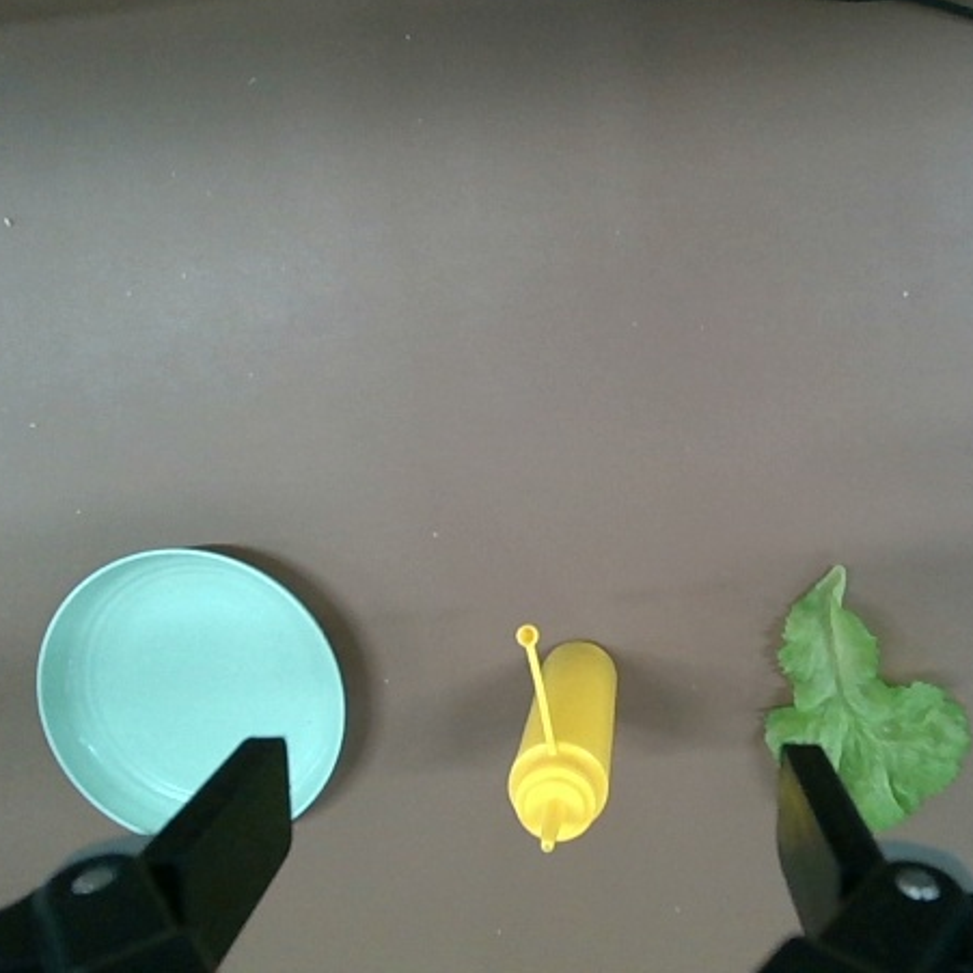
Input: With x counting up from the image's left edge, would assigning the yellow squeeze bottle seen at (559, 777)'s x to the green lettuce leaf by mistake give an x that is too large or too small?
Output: Too small
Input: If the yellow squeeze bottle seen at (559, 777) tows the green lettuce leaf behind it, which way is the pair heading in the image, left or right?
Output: Left
